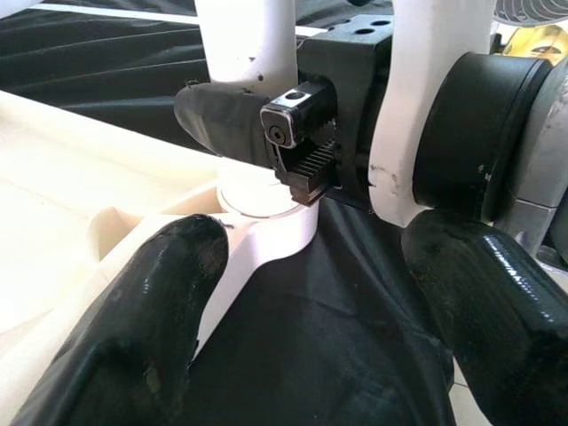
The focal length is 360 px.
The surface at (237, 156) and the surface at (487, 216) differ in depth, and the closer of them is the surface at (487, 216).
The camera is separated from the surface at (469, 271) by 6.9cm.
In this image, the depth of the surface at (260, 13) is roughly 13.1cm.
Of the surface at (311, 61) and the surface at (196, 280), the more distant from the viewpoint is the surface at (311, 61).
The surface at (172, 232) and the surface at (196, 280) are 1.3cm apart.
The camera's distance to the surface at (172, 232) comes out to 8.2cm.
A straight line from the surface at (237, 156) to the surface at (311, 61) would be 5.1cm long.
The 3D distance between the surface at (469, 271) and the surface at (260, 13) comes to 11.4cm.
